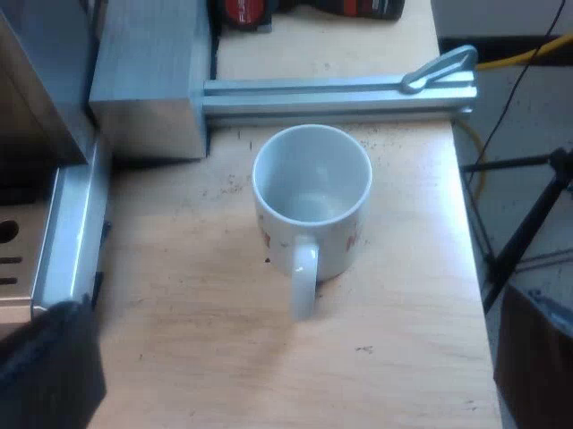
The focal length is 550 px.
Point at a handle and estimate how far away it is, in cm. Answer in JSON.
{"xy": [305, 256], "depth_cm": 35.2}
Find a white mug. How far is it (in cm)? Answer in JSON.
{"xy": [311, 170], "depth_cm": 42.6}
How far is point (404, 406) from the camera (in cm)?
38.7
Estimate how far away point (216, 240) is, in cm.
45.3
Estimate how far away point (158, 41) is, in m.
0.45
